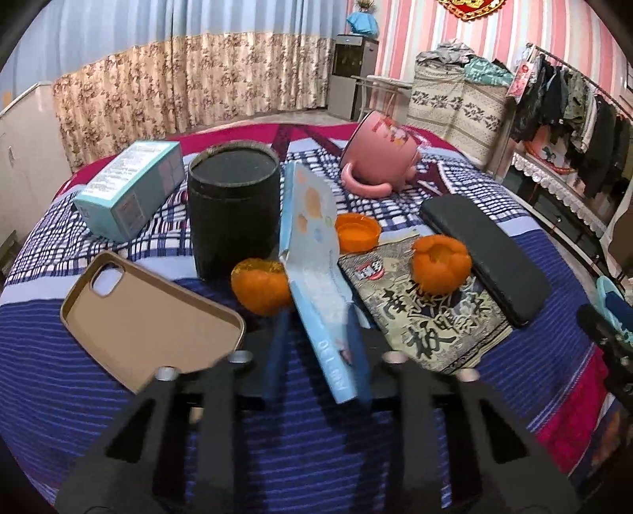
| the point at (436, 317) range from camera (centimetres) | 14.0 |
| can see the tan phone case | 1 |
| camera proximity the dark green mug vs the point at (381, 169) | Not in this picture |
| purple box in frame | 0 |
| front-most of the point at (514, 151), the printed packet at (422, 323) | printed packet at (422, 323) |
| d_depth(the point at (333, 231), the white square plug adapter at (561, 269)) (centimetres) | No white square plug adapter in this image |
| the light blue flat wrapper depth estimate (centimetres) | 15.3 |
| black cylinder container (x, y) | (234, 209) |
